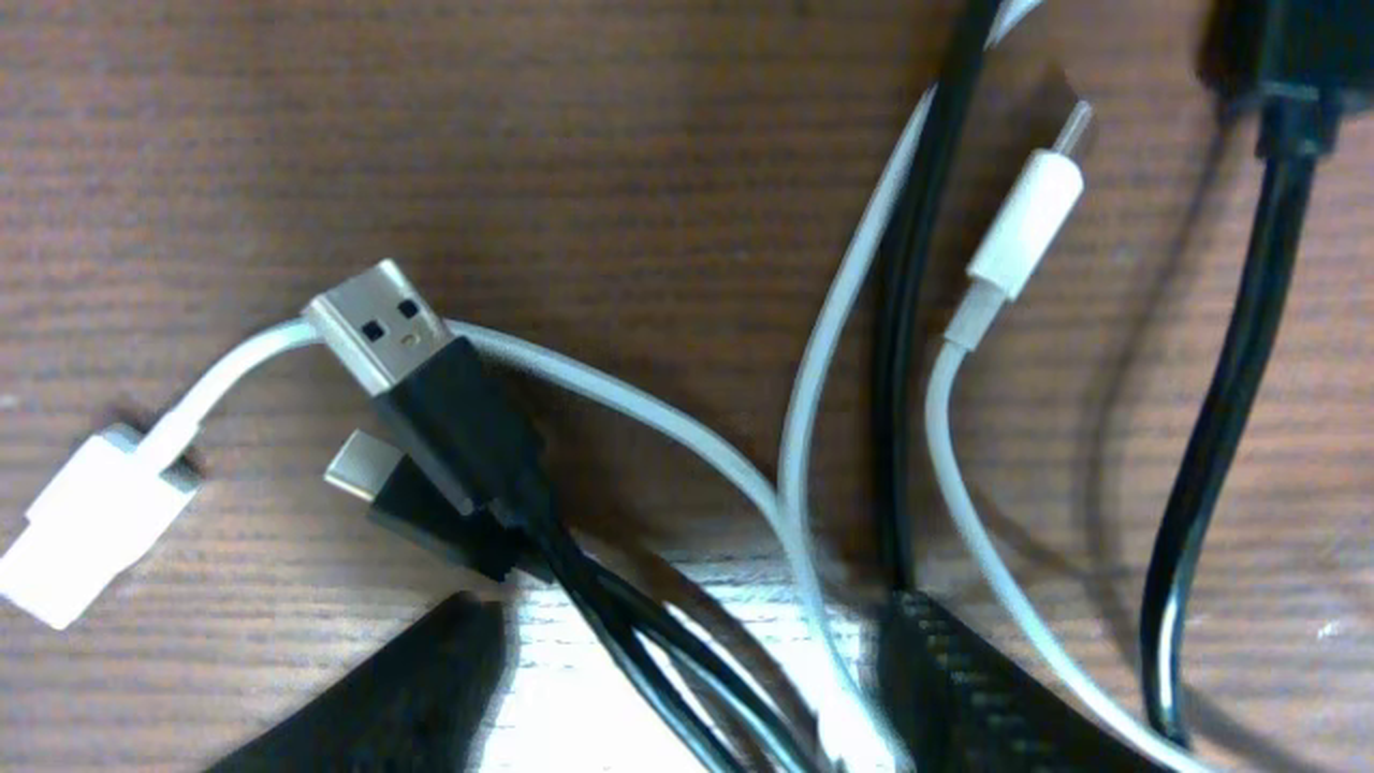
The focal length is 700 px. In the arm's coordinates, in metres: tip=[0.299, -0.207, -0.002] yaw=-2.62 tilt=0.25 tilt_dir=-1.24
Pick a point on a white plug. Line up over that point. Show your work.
White plug: pixel (112, 501)
Spot straight below the gripper: (684, 623)
Offset right in the picture ≈ -0.079 m
Offset up in the picture ≈ 0.018 m
Picture right, in the arm's axes = (cos(yaw), sin(yaw)) = (cos(-2.62), sin(-2.62)) = (-0.867, -0.498)
Picture up, in the arm's axes = (-sin(yaw), cos(yaw)) = (0.498, -0.867)
Move = offset right · picture right + offset up · picture up = -0.079 · (-0.867, -0.498) + 0.018 · (0.498, -0.867) = (0.077, 0.024) m
New position = tip + move = (0.299, -0.207) + (0.077, 0.024) = (0.376, -0.183) m
Length of the move = √(0.077² + 0.024²) = 0.081 m
Lined up already (within 0.02 m)? 0.081 ≥ 0.02, so no
